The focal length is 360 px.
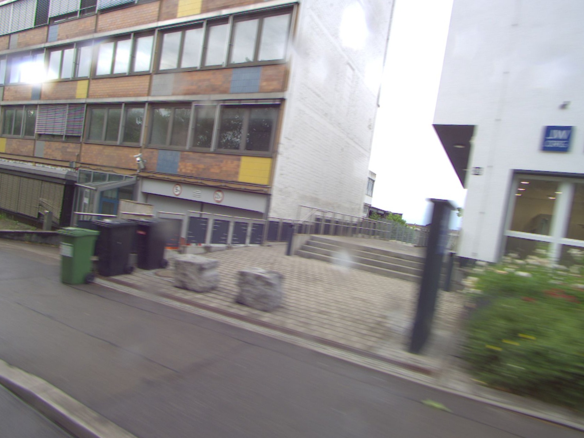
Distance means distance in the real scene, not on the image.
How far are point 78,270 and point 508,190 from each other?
33.1 feet

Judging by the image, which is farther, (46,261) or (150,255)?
(46,261)

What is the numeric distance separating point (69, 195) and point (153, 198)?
18.8 ft

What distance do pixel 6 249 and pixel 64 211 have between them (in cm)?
1101

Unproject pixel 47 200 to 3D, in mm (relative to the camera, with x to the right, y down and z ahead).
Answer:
(-13530, -977, 19472)

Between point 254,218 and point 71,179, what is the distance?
1144 centimetres

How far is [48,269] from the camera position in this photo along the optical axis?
6913 millimetres

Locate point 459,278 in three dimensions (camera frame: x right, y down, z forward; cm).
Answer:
(440, 150, 958)

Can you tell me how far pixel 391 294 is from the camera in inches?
308

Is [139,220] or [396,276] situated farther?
[396,276]

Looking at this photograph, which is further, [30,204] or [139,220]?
[30,204]

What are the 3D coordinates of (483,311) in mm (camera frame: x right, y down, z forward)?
(2721, 1272, 5196)

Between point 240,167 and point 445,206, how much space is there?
10297 mm

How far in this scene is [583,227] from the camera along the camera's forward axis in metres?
16.4

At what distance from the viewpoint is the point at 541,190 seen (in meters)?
14.8

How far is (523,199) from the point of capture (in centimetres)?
1758

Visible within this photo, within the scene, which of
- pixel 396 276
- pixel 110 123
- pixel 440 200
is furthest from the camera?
pixel 110 123

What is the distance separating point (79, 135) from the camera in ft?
62.4

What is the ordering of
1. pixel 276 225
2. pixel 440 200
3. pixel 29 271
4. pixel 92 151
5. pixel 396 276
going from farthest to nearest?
pixel 92 151, pixel 276 225, pixel 396 276, pixel 29 271, pixel 440 200

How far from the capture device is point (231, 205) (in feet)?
46.4

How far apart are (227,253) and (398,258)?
5038 millimetres

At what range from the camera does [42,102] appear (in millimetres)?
21020

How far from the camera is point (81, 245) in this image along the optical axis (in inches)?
235
